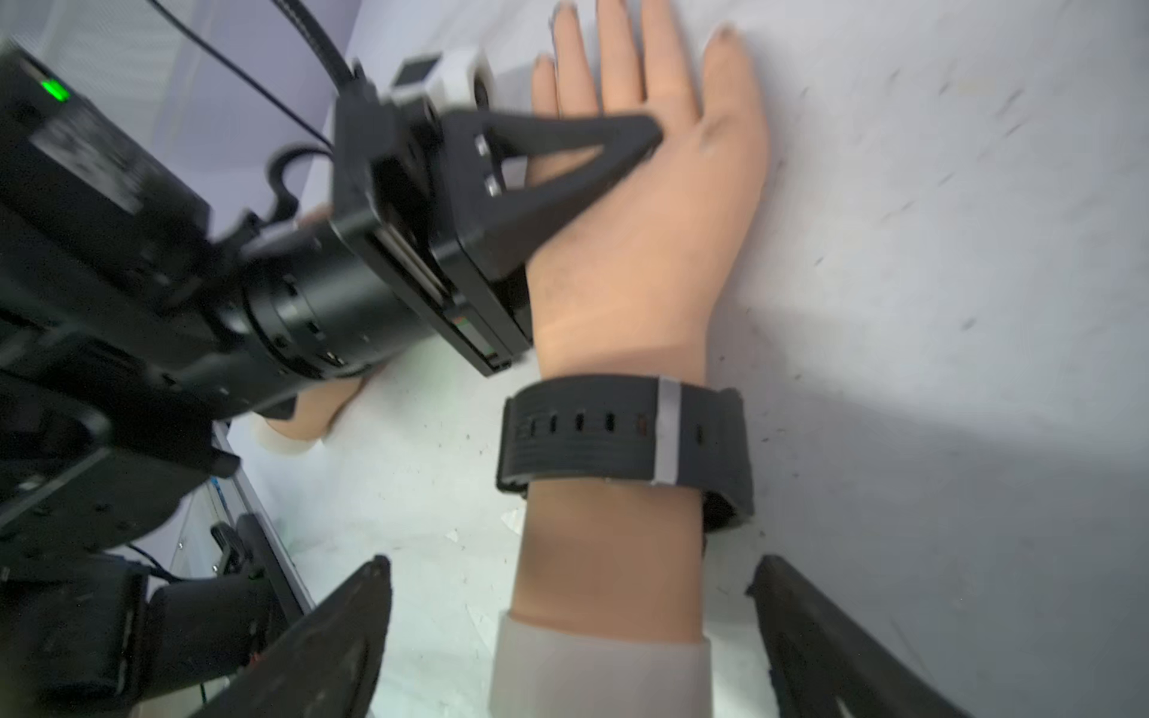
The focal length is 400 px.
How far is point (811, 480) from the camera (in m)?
0.116
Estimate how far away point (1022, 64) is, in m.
0.105
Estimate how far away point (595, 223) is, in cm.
12.9
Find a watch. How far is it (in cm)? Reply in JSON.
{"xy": [652, 429], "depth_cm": 9.1}
